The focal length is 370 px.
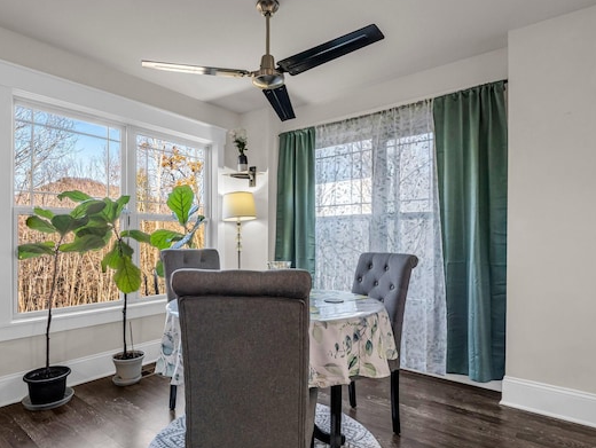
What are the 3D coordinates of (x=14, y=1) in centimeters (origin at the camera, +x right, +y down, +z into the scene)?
(-178, -139, 223)

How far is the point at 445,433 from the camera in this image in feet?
7.31

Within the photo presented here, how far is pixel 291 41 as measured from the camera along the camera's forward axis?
281 cm

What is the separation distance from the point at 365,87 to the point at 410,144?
78 centimetres

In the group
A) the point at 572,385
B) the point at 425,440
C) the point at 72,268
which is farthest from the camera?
the point at 72,268

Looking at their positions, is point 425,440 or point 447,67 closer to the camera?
point 425,440

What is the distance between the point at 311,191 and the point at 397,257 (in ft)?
5.61

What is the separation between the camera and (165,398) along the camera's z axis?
2600 mm

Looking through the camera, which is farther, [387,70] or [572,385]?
[387,70]

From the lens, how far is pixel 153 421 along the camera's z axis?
225 centimetres

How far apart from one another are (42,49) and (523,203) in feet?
12.3

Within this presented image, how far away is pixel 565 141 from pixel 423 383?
6.79ft

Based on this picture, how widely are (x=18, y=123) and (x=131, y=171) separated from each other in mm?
938

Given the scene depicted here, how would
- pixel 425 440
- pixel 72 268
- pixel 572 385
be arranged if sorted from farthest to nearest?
pixel 72 268
pixel 572 385
pixel 425 440

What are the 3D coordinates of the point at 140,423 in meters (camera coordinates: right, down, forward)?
(-1.01, 1.27, 2.21)

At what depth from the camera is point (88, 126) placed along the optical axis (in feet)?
10.3

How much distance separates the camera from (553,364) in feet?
8.50

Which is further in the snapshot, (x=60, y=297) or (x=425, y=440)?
(x=60, y=297)

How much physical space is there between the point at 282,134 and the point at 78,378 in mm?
3137

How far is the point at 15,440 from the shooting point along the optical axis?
1.95 m

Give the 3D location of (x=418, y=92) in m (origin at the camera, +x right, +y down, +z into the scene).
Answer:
(1.07, -1.18, 3.45)

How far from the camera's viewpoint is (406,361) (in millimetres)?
3325

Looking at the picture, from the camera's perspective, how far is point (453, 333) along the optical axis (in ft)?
10.0
